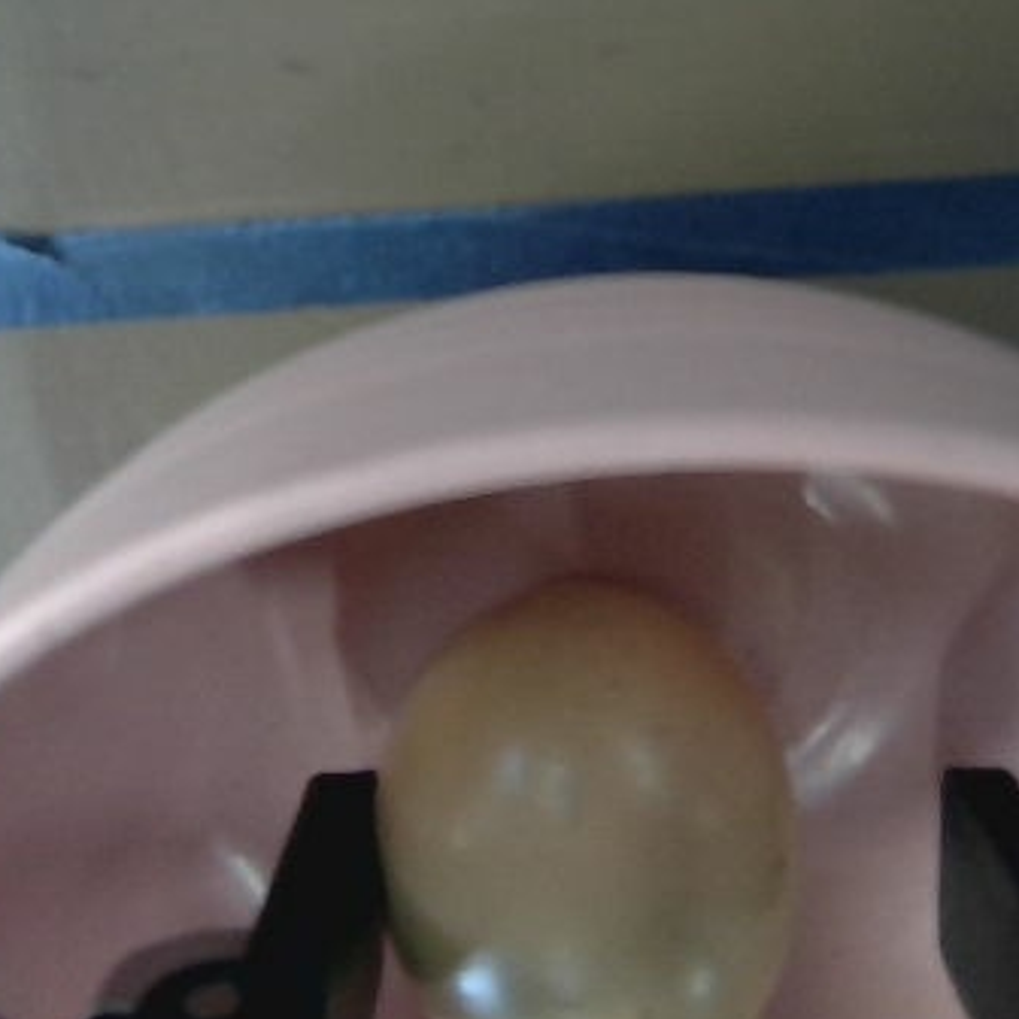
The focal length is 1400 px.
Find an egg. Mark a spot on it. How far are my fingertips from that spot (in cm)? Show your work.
Where the fingertips would meet: at (656, 842), depth ~ 16.0 cm
Egg: at (583, 780), depth ~ 12.5 cm
Ahead = object depth - fingertip depth = 12.5 - 16.0 = -3.5 cm
Right of the fingertips ~ -0.9 cm
Down from the fingertips ~ -1.8 cm
Total distance = sqrt(ahead**2 + right**2 + down**2) = sqrt((-3.5)**2 + (-0.9)**2 + (-1.8)**2) = 4.0 cm
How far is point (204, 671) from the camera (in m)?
0.140
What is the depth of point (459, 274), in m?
0.131
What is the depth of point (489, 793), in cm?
12.6
